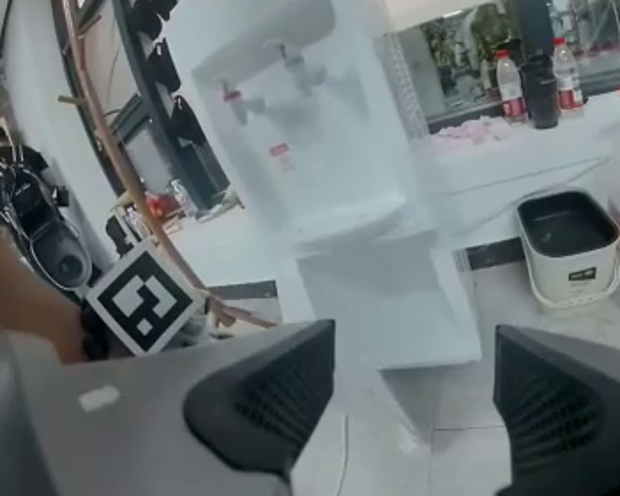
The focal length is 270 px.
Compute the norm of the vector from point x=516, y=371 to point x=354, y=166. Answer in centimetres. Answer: 34.6 centimetres
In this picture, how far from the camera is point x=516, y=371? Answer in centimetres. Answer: 6.6 centimetres
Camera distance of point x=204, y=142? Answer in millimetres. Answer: 1376 millimetres
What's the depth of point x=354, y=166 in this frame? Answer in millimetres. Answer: 373 millimetres
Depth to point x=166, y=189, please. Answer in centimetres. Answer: 174.1 centimetres
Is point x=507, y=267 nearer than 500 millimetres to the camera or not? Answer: No
